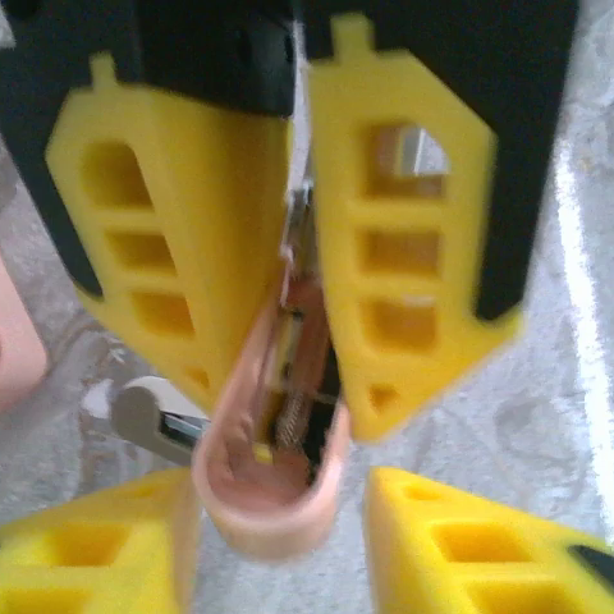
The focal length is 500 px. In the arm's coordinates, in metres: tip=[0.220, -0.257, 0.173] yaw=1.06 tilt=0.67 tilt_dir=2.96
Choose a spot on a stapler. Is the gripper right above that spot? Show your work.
Stapler: pixel (265, 522)
Where the gripper would land: (280, 496)
Gap right in the picture ≈ 0.003 m
Gap up in the picture ≈ 0.001 m
Picture right, in the arm's axes = (cos(yaw), sin(yaw)) = (cos(1.06), sin(1.06)) = (0.489, 0.872)
Picture up, in the arm's axes = (-sin(yaw), cos(yaw)) = (-0.872, 0.489)
Move = gap right * picture right + gap up * picture up = 0.003 * (0.489, 0.872) + 0.001 * (-0.872, 0.489) = (0.001, 0.003) m
New position = tip + move = (0.220, -0.257) + (0.001, 0.003) = (0.221, -0.254) m
Distance to move = sqrt(0.001^2 + 0.003^2) = 0.003 m
Lined up (within 0.02 m)? 0.003 < 0.02, so yes
